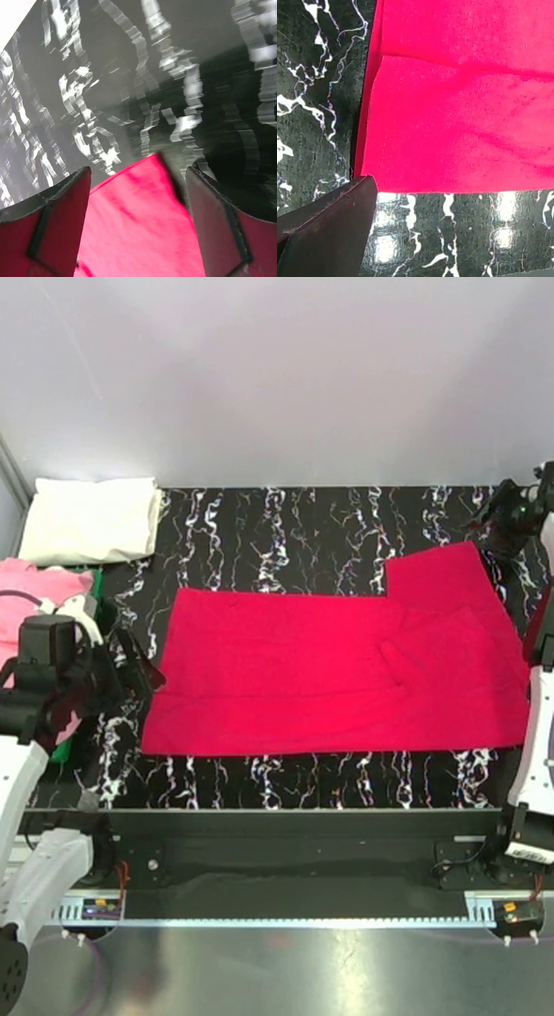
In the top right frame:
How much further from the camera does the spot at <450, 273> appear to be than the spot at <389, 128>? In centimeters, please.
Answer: About 4.6 cm
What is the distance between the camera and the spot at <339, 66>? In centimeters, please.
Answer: About 27.4 cm
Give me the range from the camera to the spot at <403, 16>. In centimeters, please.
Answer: About 27.7 cm
